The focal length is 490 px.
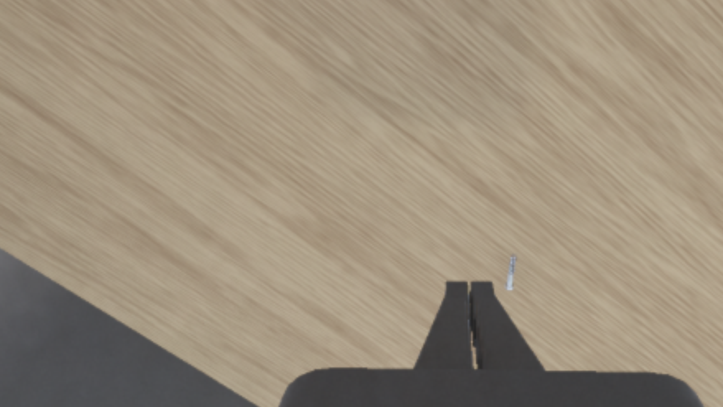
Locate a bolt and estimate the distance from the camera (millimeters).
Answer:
[511,272], 340 millimeters

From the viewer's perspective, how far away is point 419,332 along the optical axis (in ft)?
1.353

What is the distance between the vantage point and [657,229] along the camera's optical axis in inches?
11.43

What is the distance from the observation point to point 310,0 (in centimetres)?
28.3

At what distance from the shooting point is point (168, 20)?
32.0 cm

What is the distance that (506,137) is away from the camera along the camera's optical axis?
290 mm

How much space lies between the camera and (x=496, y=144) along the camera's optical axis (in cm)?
29.4

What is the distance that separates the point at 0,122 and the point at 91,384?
1.187ft

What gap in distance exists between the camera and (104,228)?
460mm

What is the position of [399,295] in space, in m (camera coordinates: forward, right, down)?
(0.395, 0.032, 0.074)

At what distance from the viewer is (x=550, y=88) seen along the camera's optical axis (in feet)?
0.866

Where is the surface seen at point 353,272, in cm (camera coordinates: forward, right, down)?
(39.7, -0.5, 5.5)
